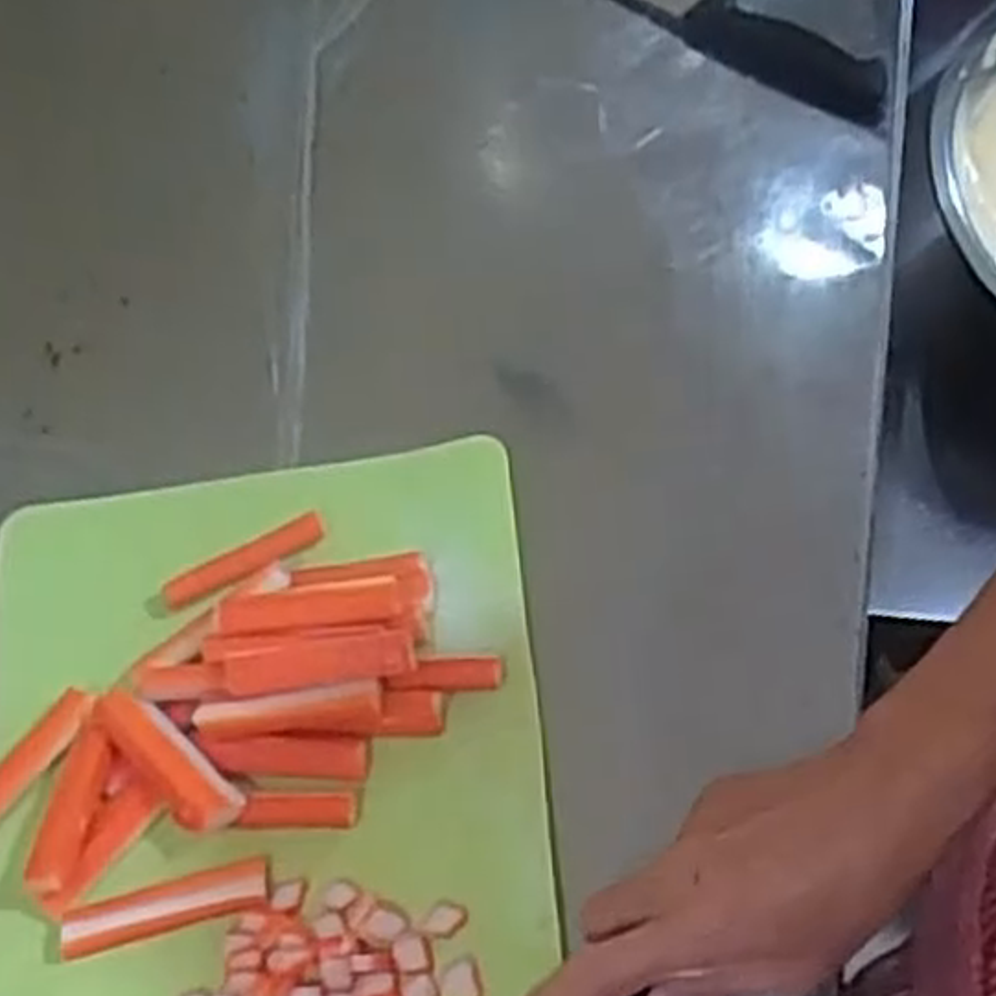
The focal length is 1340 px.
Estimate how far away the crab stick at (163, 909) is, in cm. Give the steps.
Edge pixels: (57, 939), (270, 877)
True span ≈ 8.8 cm
Apparent span = √((270 − 57)² + (939 − 877)²) = 222 px
Depth = focal length × true span / apparent span = 1340 × 8.8 / 222 = 53.1 cm
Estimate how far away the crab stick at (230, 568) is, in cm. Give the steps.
Edge pixels: (159, 602), (322, 523)
True span ≈ 8.1 cm
Apparent span = √((322 − 159)² + (602 − 523)²) = 181 px
Depth = focal length × true span / apparent span = 1340 × 8.1 / 181 = 60.0 cm
